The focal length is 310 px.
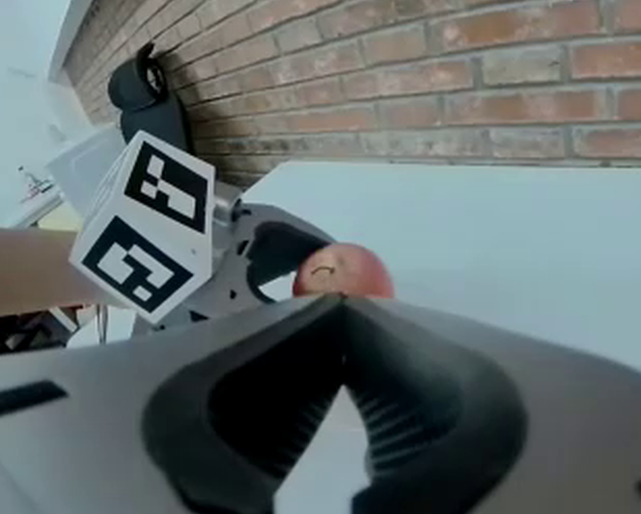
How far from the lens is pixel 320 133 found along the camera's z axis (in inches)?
23.92

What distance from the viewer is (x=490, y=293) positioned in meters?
0.307

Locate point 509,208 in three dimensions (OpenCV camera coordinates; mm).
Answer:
(247, -52, 369)

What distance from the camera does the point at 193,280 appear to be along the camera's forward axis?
0.561ft

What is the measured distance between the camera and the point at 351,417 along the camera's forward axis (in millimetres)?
283

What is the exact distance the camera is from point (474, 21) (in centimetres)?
29.3

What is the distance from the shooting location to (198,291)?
0.199 meters

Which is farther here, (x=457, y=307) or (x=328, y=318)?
(x=457, y=307)

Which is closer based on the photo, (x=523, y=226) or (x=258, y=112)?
(x=523, y=226)

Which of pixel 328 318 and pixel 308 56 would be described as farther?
pixel 308 56

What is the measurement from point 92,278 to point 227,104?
0.690 m

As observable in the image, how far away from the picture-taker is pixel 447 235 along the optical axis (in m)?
0.389

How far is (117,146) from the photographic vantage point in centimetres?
99.7

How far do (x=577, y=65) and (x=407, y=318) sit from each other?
406 mm

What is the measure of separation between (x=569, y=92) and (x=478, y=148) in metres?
0.163

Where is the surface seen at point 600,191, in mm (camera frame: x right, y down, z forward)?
(355, -57, 307)

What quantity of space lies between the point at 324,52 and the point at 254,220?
0.378m

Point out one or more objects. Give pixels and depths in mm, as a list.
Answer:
- apple [347,274]: 236 mm
